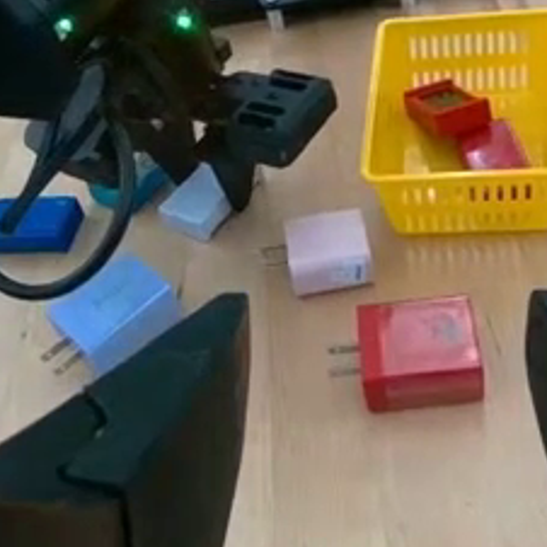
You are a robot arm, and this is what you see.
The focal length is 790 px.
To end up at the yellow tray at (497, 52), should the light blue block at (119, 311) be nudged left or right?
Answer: right
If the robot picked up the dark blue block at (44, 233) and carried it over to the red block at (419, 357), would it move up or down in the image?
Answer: down
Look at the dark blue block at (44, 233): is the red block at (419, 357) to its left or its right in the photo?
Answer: right
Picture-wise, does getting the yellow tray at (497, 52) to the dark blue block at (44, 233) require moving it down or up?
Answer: down
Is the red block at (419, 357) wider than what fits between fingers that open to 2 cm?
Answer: yes
